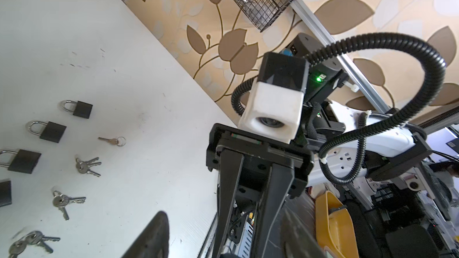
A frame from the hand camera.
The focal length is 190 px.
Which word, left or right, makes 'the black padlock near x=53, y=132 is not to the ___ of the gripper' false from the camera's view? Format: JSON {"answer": "left"}
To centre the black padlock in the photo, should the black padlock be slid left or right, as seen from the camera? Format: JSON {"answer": "right"}
